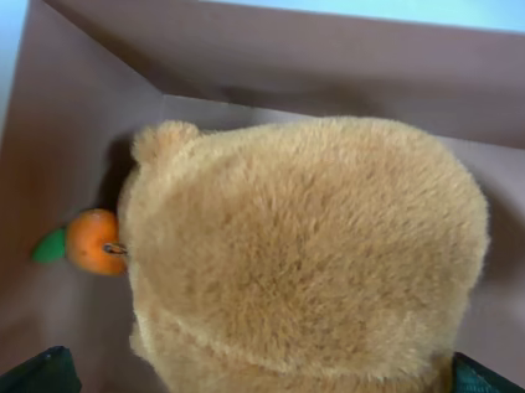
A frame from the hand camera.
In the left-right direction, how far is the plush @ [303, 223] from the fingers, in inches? right 0.4
